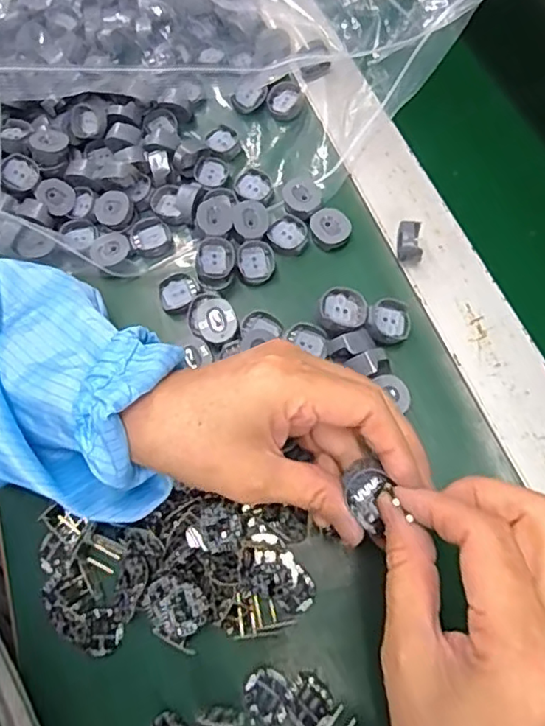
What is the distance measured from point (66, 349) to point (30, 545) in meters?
0.128

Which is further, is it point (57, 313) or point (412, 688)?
point (57, 313)

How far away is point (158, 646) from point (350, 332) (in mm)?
203

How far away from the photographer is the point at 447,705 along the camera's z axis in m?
0.226

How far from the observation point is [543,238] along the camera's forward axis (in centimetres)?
41.9

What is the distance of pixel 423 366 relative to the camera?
38.4 cm

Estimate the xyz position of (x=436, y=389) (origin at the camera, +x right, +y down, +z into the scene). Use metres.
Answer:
(0.099, 0.011, 0.381)

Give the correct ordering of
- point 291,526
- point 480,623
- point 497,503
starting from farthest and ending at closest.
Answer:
point 291,526 > point 497,503 > point 480,623

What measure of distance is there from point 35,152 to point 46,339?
6.49 inches

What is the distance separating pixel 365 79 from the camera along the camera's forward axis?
1.283 feet

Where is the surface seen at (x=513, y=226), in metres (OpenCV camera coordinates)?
(0.171, -0.102, 0.423)

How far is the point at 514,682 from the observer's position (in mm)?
213

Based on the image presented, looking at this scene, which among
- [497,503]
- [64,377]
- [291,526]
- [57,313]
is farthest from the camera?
[291,526]

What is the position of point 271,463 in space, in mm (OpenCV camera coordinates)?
(-2, 42, 277)

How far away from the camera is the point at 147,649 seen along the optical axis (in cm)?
34.7

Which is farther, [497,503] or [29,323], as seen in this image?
[29,323]

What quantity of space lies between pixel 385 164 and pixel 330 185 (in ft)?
0.146

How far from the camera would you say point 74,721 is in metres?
0.335

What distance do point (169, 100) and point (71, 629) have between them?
353 millimetres

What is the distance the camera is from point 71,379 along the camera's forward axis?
0.290m

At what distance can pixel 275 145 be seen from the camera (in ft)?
1.410

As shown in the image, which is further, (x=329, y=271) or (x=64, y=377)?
(x=329, y=271)

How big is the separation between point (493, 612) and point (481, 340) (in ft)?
0.649
